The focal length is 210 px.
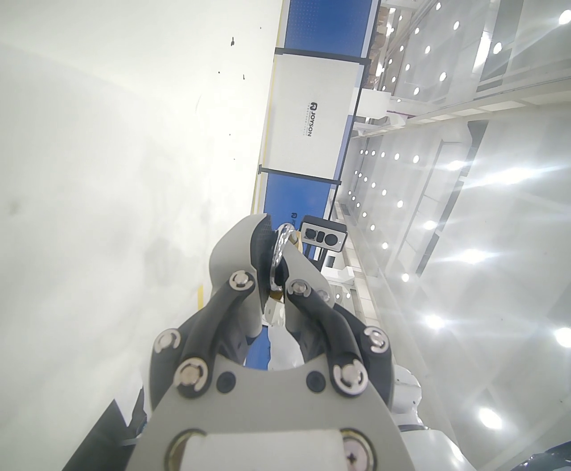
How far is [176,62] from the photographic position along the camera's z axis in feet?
0.642

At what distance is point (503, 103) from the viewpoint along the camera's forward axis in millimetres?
2969

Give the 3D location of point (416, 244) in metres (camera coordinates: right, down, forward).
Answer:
(3.255, 0.218, 4.908)

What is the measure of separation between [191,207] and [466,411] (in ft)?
18.960

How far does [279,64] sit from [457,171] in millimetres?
3953

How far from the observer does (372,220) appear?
637.0 centimetres

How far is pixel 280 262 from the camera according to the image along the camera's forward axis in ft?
0.373

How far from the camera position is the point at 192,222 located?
12.18 inches

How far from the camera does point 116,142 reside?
0.154m

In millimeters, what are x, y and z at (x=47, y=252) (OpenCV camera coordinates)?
(-141, 11, 122)

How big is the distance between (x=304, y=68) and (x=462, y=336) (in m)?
5.205

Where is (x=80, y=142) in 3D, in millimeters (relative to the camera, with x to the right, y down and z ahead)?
(-126, -59, 128)

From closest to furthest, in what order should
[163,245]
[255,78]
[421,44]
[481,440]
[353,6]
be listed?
[163,245] → [255,78] → [353,6] → [481,440] → [421,44]

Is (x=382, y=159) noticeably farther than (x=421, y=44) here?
Yes

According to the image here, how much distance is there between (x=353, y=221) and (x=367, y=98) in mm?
3511

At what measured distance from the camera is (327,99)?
8.351 feet

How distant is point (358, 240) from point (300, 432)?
7196 mm

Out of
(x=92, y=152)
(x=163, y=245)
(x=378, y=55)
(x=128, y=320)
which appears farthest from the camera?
(x=378, y=55)

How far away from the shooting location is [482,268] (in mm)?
3585

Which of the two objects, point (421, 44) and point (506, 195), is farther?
point (421, 44)

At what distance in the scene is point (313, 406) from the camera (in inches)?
2.16

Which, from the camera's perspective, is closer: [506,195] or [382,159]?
[506,195]

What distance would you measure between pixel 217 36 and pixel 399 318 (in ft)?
20.484
